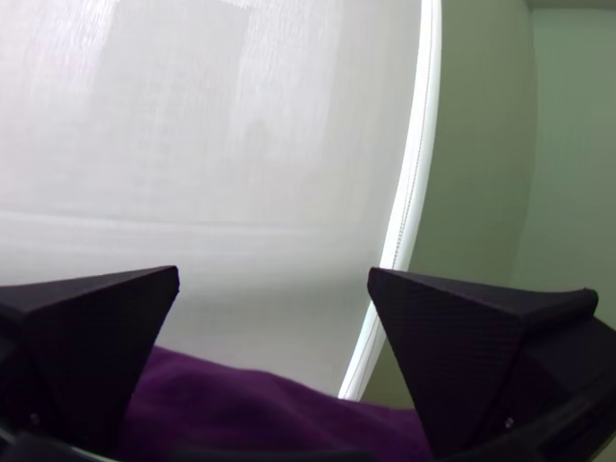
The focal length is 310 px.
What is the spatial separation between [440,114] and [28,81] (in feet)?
1.705

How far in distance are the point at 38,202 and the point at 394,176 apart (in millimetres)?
445

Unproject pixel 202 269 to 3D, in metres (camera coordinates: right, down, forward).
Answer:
(-0.106, 0.041, 0.299)

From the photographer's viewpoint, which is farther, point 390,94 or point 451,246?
point 451,246

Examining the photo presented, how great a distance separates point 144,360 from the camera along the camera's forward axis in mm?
79

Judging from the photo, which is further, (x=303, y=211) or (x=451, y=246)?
(x=451, y=246)

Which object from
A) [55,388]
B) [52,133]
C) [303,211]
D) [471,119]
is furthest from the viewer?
[471,119]

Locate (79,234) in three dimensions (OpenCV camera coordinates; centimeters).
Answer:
(-19.6, 0.8, 21.3)

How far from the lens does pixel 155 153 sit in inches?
9.29

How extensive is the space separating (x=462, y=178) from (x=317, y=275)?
0.333 metres

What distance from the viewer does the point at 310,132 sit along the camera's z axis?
1.080 feet

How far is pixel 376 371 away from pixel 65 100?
1.948 feet

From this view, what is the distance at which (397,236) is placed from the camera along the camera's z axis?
1.545 ft

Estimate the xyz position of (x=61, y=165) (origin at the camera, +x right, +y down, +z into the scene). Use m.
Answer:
(-0.200, -0.049, 0.187)

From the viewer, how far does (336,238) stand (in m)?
0.405

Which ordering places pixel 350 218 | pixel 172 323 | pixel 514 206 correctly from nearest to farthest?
pixel 172 323 → pixel 350 218 → pixel 514 206

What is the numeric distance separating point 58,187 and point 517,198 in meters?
0.937

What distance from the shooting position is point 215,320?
325 mm

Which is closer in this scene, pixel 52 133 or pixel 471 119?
pixel 52 133

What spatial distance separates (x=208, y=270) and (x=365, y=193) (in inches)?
9.15

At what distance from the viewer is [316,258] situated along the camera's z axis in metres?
0.393

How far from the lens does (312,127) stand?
329mm

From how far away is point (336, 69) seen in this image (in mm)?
324
